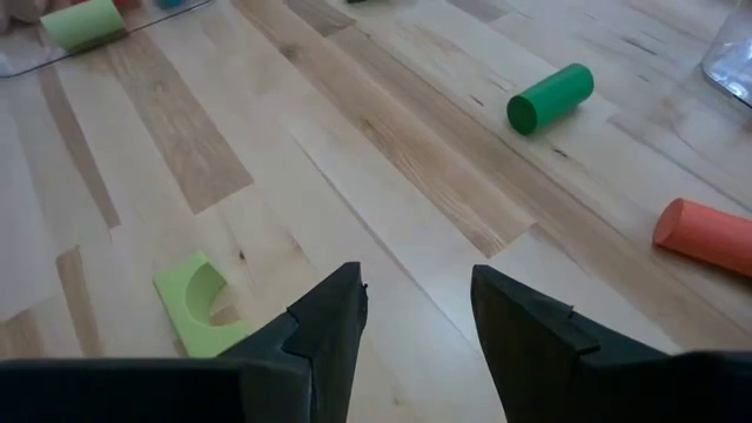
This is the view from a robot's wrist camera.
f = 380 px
After rotating the frame by 180°, which direction from the light green arch block at (194,307), left or right, would you look to find the green cylinder at (551,96)?

left

Reading across the image the way English is read, which one comes later, the green cylinder at (551,96) or the light green arch block at (194,307)?

the green cylinder

If the left side of the image is trimmed away right up to the gripper, is the orange cylinder at (705,236) removed?

no

Hooking the orange cylinder at (705,236) and towing it leftward across the picture would take it which way, away from the centre or toward the centre?

toward the centre

